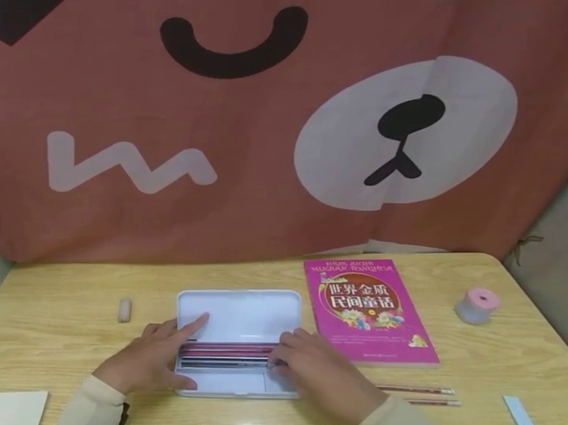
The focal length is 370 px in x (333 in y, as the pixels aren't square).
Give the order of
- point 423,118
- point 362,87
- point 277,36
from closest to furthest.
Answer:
point 277,36 → point 362,87 → point 423,118

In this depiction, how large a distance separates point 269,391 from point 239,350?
8.4cm

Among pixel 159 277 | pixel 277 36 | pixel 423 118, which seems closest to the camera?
pixel 277 36

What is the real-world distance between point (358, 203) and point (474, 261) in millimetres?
296

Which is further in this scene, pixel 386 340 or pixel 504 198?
pixel 504 198

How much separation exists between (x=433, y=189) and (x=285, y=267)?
300 mm

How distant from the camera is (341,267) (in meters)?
0.756

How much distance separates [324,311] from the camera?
67.2 centimetres

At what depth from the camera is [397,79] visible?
0.542 metres

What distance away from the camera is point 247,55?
48.4cm

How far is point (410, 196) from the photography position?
707mm

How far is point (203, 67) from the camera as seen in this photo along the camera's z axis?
0.486 m

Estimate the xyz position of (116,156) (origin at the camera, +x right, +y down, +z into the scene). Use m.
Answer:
(-0.272, -0.104, 0.564)

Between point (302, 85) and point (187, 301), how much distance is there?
0.405 metres

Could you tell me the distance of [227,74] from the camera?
0.497m

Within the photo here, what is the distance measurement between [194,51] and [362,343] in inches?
21.43

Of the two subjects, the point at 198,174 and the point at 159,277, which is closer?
the point at 198,174

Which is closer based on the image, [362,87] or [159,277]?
[362,87]

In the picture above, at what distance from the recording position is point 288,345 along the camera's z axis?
21.42 inches

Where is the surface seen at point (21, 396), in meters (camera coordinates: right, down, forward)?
(-0.395, 0.315, 0.485)

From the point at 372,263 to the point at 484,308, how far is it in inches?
7.26

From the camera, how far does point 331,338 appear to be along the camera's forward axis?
622mm

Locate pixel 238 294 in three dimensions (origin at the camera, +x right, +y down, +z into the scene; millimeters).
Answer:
(-74, 149, 601)
